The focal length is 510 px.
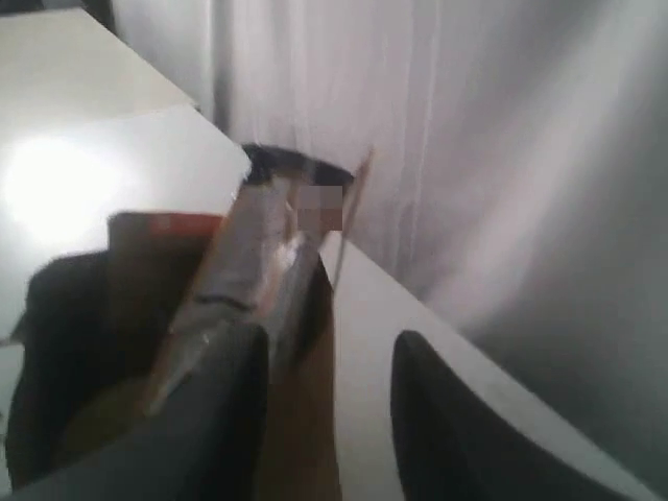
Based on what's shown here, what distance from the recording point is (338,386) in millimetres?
557

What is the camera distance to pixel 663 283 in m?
0.465

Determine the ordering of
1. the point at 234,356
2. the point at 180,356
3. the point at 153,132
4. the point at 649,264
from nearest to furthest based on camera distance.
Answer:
the point at 234,356 → the point at 180,356 → the point at 649,264 → the point at 153,132

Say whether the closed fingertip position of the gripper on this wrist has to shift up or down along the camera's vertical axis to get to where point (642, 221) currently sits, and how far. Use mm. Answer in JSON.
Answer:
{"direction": "up", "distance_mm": 39}

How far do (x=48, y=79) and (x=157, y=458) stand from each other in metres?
1.635

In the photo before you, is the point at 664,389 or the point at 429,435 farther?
the point at 664,389

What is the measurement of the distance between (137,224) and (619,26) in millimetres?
415

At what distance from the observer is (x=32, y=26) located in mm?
1980

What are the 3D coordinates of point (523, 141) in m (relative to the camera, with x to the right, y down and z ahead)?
(0.205, -0.095, 0.557)

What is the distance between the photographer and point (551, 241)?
1.838 feet

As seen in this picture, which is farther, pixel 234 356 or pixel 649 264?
pixel 649 264

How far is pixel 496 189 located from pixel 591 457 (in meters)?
0.294

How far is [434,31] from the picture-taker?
0.622 meters

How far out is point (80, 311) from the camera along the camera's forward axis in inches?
12.31

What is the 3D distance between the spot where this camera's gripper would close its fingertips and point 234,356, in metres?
0.029

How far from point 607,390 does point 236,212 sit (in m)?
0.448

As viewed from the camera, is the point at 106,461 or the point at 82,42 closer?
the point at 106,461

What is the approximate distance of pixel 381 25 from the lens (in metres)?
0.705

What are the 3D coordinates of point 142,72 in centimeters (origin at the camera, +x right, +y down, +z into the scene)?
(-54.8, -45.2, 149.2)

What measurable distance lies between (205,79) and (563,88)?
113.6 centimetres

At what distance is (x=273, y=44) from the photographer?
3.300 feet

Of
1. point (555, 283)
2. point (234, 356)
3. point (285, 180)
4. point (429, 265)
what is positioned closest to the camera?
point (234, 356)

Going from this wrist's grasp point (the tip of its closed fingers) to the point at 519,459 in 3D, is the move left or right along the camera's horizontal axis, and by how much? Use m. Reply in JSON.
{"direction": "right", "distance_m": 0.026}

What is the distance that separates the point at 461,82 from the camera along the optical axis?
23.98 inches

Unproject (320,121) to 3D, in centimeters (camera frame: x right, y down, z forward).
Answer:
(-2.2, -19.6, 93.5)

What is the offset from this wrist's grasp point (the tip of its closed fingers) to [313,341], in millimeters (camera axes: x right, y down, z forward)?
(-10, 28, 156)

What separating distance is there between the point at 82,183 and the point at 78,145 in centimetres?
17.9
